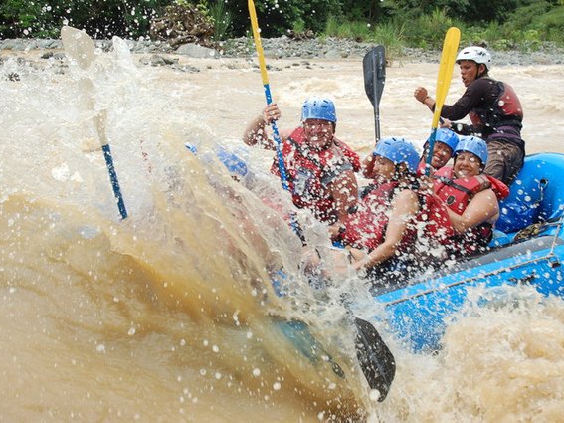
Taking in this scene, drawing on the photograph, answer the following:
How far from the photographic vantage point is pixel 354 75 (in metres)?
10.8

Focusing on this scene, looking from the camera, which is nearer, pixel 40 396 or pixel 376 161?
pixel 40 396

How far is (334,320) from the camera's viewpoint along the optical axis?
2833 millimetres

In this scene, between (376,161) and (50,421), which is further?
(376,161)

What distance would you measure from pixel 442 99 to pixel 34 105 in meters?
2.43

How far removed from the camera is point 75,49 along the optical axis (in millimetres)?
2718

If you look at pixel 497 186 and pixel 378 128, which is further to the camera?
pixel 378 128

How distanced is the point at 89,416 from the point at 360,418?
116 cm

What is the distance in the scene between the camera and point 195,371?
271 cm

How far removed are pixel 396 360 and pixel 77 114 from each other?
2001mm

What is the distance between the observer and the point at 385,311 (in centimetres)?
281

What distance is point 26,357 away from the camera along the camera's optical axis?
2.62 metres

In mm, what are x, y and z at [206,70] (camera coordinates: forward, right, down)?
(10931, -1413, -2643)

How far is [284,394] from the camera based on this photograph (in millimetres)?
2678

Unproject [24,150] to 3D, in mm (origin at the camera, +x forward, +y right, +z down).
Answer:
(3461, -1516, -357)

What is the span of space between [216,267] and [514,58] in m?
12.5

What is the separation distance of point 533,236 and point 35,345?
261 cm

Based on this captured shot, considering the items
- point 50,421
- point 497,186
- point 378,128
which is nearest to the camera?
point 50,421

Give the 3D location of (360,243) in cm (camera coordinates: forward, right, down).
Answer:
(320, 43, 18)

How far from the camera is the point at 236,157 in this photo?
3289 millimetres

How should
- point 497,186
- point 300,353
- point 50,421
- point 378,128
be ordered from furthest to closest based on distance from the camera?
1. point 378,128
2. point 497,186
3. point 300,353
4. point 50,421

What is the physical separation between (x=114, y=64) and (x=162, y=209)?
0.77m

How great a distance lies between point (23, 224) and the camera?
11.2 ft
